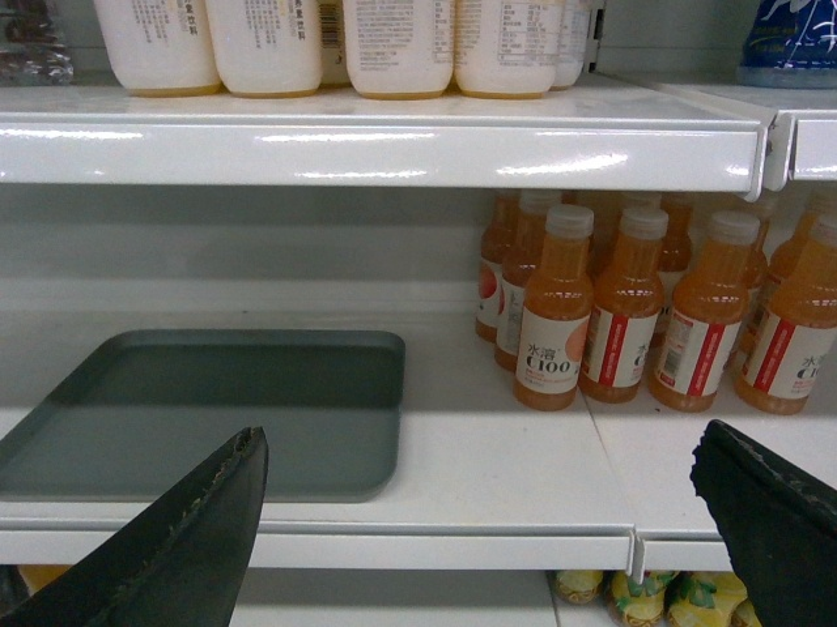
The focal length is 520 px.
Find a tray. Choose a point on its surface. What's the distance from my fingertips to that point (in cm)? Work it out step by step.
Where the fingertips would meet: at (475, 441), depth ≈ 10.1 cm
Tray: at (338, 447), depth ≈ 45.6 cm
Forward = object depth - fingertip depth = 45.6 - 10.1 = 35.5 cm
Right of the fingertips ≈ -8.8 cm
Down from the fingertips ≈ 8.6 cm
Straight-line distance = √(forward² + right² + down²) = √(35.5² + (-8.8)² + 8.6²) = 37.6 cm
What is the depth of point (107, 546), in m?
0.07
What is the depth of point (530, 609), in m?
0.62
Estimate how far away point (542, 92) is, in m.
0.32
